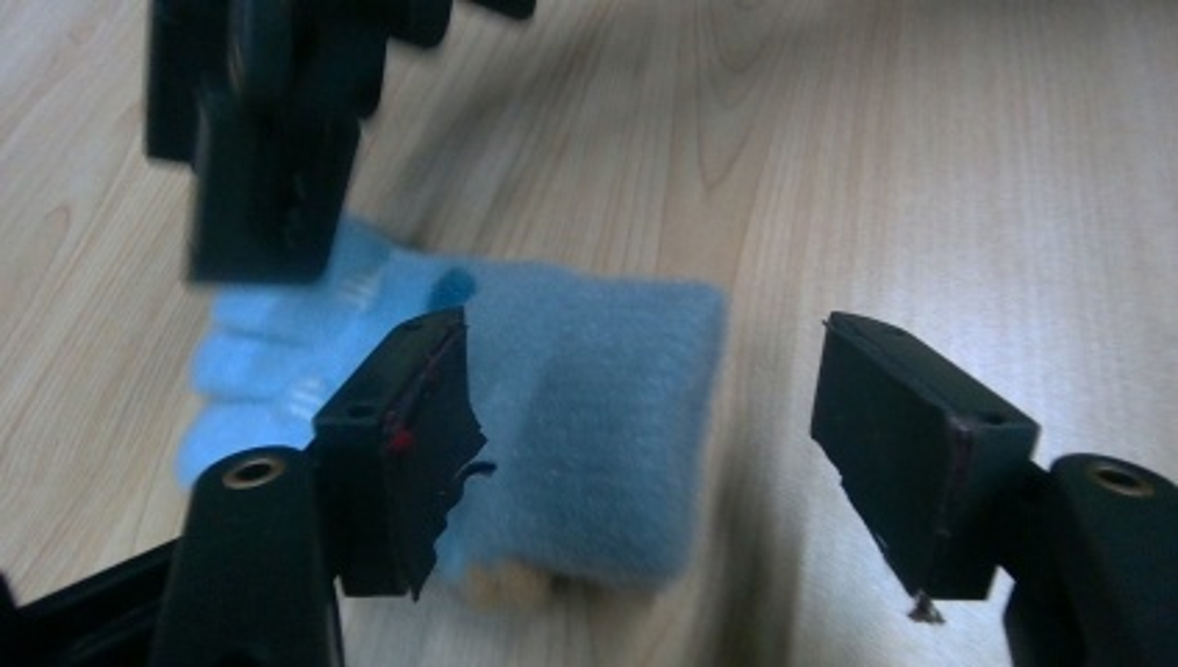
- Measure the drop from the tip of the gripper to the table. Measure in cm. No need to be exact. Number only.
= 3
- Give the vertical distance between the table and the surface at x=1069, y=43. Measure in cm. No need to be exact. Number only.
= 0
